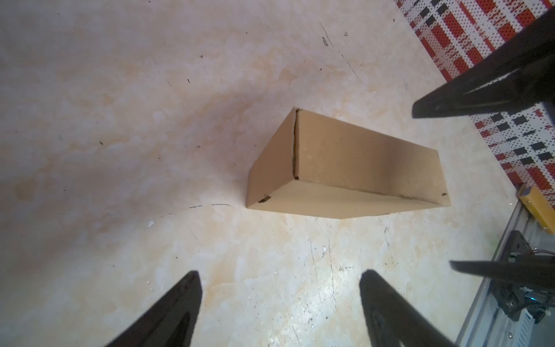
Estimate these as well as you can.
- Camera distance of the spot at (x=445, y=167)?
- ~45.0 centimetres.
- Along the viewing direction, how far away is the table @ (x=327, y=279)?
- ~27.1 centimetres.
- depth of the spot at (x=350, y=141)
- ~14.6 centimetres.
- What's the straight distance from the box @ (x=360, y=159) over to the spot at (x=445, y=167)?
- ~44.1 centimetres.
